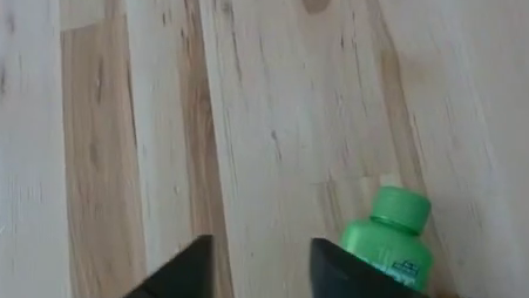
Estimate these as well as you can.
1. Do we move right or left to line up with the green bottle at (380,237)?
right
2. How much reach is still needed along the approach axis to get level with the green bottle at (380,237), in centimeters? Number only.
4.7
